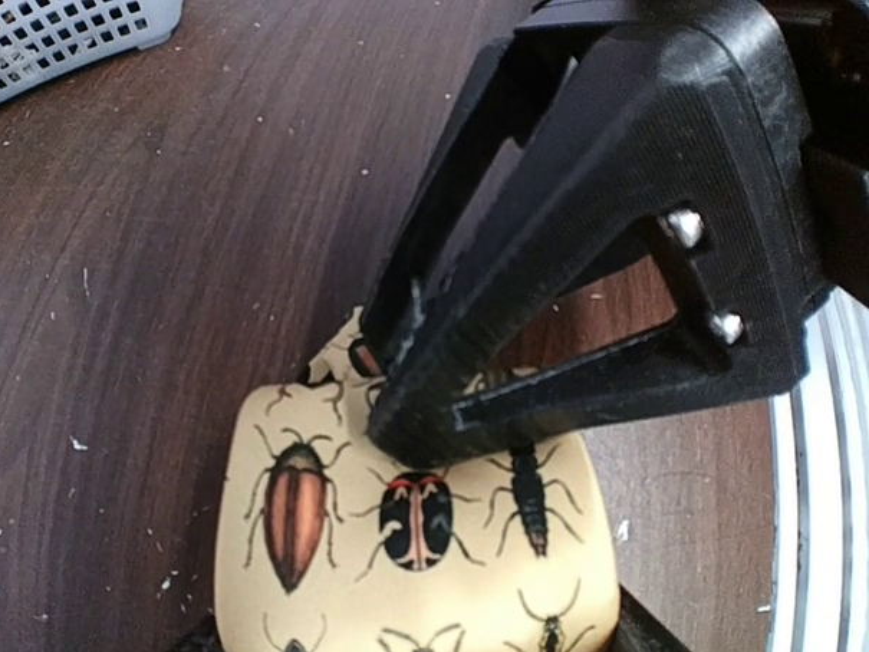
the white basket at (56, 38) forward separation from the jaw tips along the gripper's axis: 6.2 in
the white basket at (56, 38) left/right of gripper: Left
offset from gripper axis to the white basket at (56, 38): Left: 7.9 in, up: 6.8 in
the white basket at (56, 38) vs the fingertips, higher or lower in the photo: Higher
